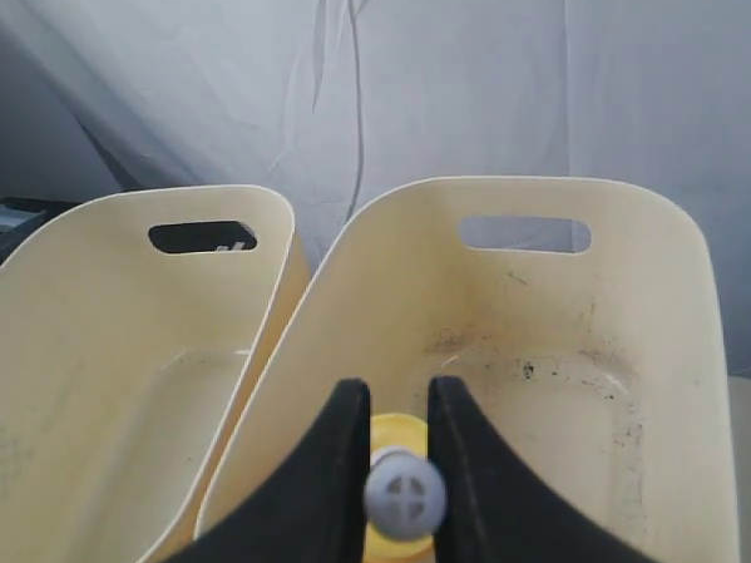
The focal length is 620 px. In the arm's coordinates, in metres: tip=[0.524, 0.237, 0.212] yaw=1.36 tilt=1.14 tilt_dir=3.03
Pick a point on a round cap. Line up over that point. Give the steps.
Round cap: pixel (405, 494)
Where the gripper would land: below the image
Gap right in the image ≈ 0.005 m
Gap up in the image ≈ -0.023 m (measured parallel to the ground, though from here the point appears above the landing spot)
Image right, in the arm's axes = (cos(yaw), sin(yaw)) = (cos(1.36), sin(1.36)) = (0.209, 0.978)
Image up, in the arm's axes = (-sin(yaw), cos(yaw)) = (-0.978, 0.209)
Move = gap right × image right + gap up × image up = 0.005 × (0.209, 0.978) + (-0.023) × (-0.978, 0.209) = (0.024, 0.000) m
New position = tip + move = (0.524, 0.237) + (0.024, 0.000) = (0.548, 0.237) m
Length of the move = √(0.024² + 0.000²) = 0.024 m
Lined up before moving (within 0.02 m)? 0.024 ≥ 0.02, so no
